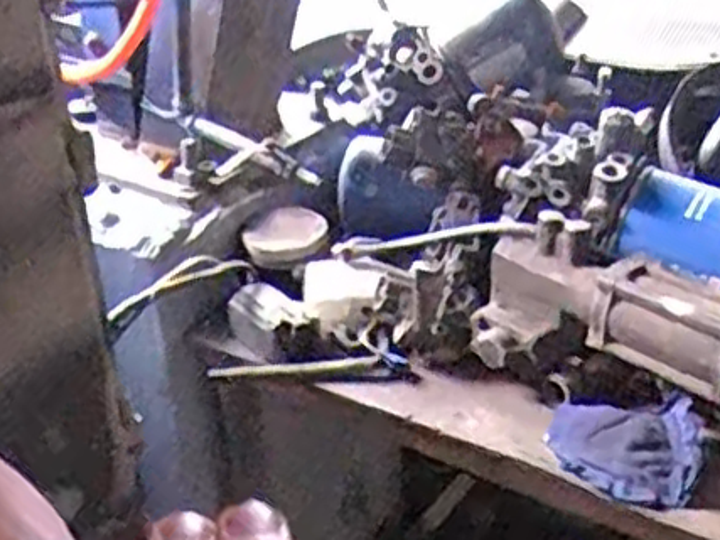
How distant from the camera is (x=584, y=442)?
0.955 m

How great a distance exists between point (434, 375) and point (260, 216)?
1.052 ft

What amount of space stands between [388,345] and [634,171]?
32.6 cm

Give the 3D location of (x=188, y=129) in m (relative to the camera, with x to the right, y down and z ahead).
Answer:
(-0.216, -0.177, 1.261)

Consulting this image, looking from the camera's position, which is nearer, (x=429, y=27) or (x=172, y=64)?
(x=172, y=64)

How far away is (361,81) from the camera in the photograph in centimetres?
147.1

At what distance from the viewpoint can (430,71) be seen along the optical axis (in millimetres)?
1392

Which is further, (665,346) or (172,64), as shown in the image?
(172,64)

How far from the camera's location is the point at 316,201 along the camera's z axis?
1.316 meters

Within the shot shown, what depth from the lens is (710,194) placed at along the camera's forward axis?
1.032 meters

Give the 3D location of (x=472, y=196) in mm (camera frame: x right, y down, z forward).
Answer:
(135, -88, 1186)

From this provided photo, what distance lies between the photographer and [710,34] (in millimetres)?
1491

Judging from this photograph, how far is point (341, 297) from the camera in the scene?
1.148m

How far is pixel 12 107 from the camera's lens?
2.192ft

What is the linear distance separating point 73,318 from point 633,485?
516 millimetres

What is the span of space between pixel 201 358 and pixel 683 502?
582mm

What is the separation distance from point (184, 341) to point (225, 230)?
5.72 inches

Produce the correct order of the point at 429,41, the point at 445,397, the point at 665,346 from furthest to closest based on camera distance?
the point at 429,41 > the point at 445,397 > the point at 665,346

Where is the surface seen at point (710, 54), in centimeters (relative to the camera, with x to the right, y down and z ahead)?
(51.4, -31.5, 144.6)

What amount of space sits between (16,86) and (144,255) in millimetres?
535

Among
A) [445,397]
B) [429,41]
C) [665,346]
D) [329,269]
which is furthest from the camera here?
[429,41]

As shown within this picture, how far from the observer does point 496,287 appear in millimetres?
1100

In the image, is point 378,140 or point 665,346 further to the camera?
point 378,140
